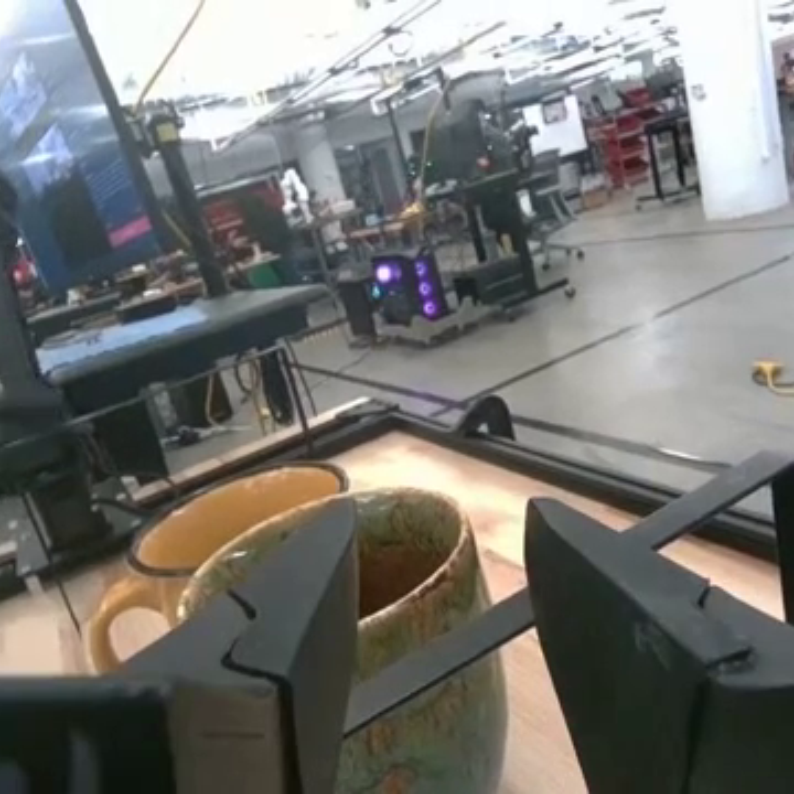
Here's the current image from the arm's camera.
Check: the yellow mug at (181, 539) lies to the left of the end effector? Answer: Yes
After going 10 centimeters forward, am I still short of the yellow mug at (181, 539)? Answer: Yes
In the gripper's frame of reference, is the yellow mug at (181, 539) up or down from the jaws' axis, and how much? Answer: 14.2 centimeters down
